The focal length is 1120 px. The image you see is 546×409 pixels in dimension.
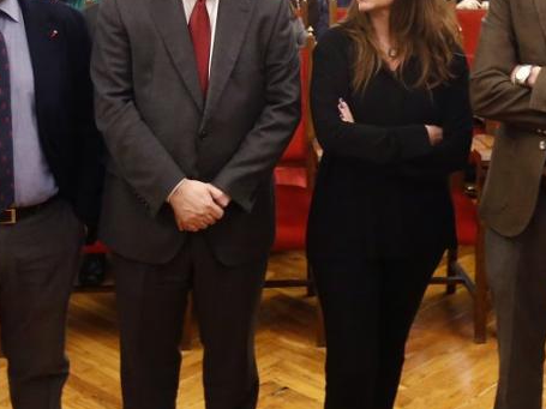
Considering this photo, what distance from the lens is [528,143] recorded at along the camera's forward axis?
305 cm

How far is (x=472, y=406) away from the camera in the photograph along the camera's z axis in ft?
14.1

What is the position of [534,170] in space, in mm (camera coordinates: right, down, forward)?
(712, -92, 3037)

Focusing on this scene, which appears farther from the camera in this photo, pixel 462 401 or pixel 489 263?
pixel 462 401

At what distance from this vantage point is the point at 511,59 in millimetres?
3047

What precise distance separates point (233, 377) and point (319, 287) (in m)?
0.45

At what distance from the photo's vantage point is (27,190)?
10.5 ft

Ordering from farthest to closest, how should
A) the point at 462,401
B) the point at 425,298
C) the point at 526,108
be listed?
the point at 425,298 → the point at 462,401 → the point at 526,108

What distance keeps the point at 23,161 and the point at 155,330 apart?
63 cm

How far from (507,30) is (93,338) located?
8.62 ft

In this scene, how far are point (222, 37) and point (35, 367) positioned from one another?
115 centimetres

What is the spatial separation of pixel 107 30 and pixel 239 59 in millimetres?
379

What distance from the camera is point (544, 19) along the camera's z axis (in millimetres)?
3006

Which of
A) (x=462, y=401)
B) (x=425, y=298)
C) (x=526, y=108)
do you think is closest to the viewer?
(x=526, y=108)

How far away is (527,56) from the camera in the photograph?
9.97 feet

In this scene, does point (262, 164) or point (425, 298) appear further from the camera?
point (425, 298)

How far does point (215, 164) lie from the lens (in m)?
3.18

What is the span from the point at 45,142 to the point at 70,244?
1.10ft

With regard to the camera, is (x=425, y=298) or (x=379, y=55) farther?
(x=425, y=298)

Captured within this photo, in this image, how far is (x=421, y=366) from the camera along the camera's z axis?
4648 millimetres

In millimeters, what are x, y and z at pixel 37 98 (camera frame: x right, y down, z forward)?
(-658, -298, 3153)

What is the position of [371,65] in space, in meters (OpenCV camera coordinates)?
(0.27, -0.38, 3.07)

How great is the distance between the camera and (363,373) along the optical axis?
3.23 meters
